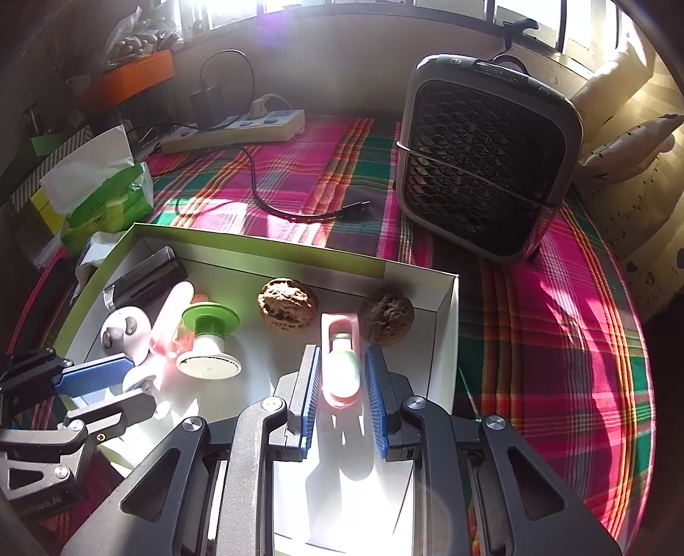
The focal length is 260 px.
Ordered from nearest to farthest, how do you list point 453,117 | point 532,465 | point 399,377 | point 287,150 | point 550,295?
point 532,465 → point 399,377 → point 453,117 → point 550,295 → point 287,150

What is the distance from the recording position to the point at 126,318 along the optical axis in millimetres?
128

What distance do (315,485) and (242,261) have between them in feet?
0.45

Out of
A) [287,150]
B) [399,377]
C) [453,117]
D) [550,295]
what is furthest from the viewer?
[287,150]

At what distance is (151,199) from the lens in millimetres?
230

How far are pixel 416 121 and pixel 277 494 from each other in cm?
21.9

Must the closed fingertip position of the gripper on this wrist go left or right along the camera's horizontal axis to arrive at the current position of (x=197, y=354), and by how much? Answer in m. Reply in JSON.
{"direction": "left", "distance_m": 0.065}

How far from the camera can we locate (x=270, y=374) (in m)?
0.13

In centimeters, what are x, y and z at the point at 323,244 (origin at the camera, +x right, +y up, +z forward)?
(-1.1, 3.0, 18.5)

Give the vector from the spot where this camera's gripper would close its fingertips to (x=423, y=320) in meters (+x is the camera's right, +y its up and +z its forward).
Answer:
(0.047, 0.017, 0.018)

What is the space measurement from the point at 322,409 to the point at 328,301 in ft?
0.21

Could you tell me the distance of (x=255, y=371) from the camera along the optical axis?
13.3 cm

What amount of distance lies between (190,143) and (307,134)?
196mm

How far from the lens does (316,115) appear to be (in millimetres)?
378

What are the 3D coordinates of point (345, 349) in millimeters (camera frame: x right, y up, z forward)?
(3, -28, 115)

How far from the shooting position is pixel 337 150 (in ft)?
0.93

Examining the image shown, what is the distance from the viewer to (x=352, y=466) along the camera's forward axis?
10.3 cm

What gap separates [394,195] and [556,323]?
6.81 inches

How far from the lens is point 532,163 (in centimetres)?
10.4

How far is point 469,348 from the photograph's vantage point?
5.42 inches

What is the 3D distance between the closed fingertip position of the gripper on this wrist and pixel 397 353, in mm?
31

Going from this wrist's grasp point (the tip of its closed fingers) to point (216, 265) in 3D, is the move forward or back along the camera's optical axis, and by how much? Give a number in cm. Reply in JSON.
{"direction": "forward", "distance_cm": 4.5}

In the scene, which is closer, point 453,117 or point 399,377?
point 399,377

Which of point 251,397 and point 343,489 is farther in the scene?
point 251,397

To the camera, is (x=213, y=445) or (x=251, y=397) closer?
(x=213, y=445)

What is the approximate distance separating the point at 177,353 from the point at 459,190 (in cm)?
19.6

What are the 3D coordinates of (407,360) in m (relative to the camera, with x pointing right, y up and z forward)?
(0.036, -0.039, 0.133)
